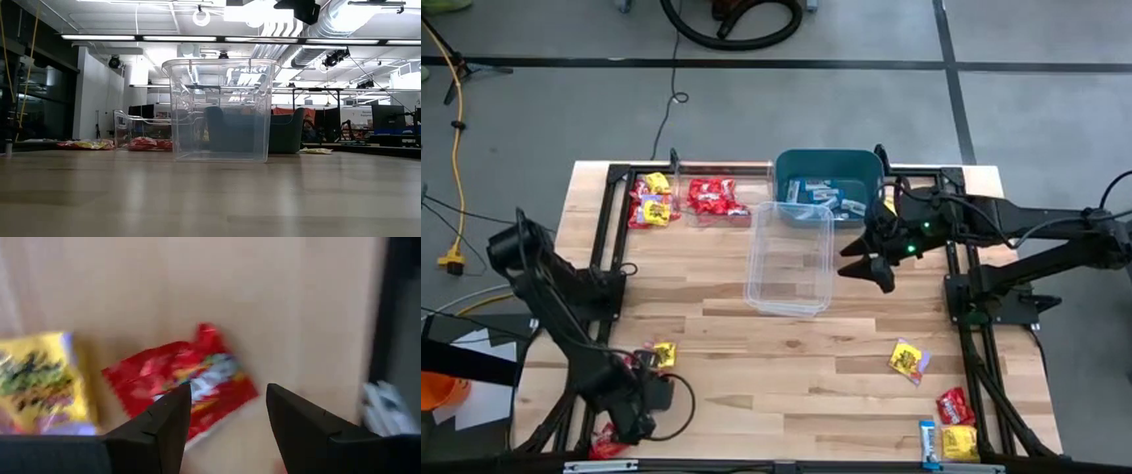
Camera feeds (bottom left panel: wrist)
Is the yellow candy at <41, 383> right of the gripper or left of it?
Easy: left.
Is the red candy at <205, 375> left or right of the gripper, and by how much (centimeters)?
For the red candy at <205, 375>: 1.4 centimeters to the left.
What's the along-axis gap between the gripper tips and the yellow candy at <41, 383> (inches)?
About 0.5 inches, forward only.
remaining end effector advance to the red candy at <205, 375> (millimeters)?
Roughly 27 millimeters ahead of the tips.
